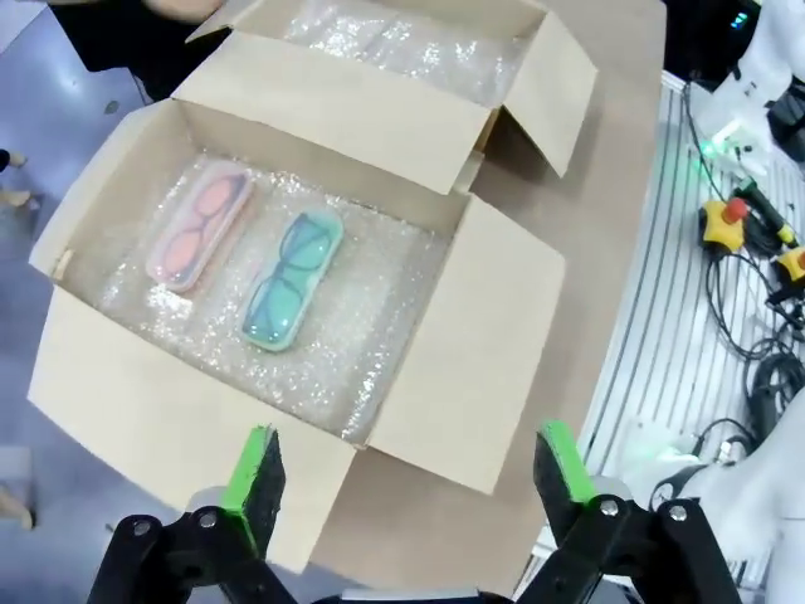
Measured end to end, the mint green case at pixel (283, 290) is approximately 15.8 centimetres.
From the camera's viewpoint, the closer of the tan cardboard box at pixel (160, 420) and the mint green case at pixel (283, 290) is the tan cardboard box.
